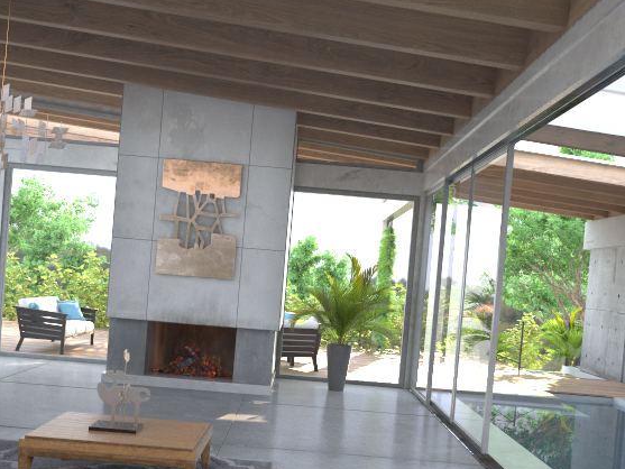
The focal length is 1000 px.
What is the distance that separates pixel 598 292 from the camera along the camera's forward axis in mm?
19569

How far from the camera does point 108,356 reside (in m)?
11.8

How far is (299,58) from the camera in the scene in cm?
882

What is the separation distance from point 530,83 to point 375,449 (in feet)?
10.8

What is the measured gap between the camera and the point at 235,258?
38.4ft

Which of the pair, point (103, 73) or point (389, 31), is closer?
point (389, 31)

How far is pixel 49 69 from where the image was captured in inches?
440

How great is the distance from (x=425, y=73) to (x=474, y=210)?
6.51ft

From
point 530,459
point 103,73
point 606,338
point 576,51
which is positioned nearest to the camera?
point 576,51

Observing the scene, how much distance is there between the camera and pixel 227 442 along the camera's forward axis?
816cm

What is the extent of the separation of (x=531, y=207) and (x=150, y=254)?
11.2m

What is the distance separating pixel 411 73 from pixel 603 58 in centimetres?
331

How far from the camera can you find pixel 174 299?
11.7 meters

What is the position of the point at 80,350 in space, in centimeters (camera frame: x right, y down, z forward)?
(-324, 162, 1376)

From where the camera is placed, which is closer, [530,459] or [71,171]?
[530,459]

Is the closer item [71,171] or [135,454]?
[135,454]

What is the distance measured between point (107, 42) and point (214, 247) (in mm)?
2784

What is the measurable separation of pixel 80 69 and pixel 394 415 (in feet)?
16.9

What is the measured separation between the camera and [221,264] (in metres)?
11.6

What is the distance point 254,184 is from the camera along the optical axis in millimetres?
11732

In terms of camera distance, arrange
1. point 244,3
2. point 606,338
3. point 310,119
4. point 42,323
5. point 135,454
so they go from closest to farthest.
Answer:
point 135,454
point 244,3
point 310,119
point 42,323
point 606,338

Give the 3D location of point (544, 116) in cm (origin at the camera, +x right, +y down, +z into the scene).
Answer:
(169, -86, 735)

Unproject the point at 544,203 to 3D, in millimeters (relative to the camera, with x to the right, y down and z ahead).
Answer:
(4579, -599, 19780)
